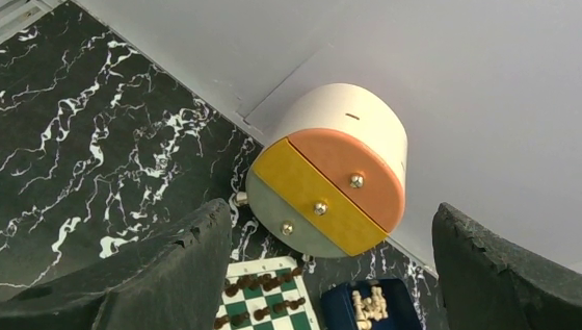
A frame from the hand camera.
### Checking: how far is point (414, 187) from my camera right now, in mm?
~932 millimeters

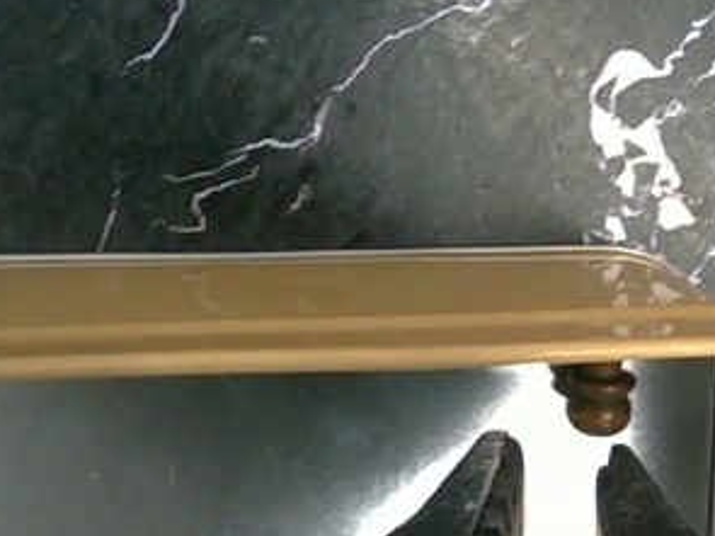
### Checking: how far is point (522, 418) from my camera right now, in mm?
~177 millimeters

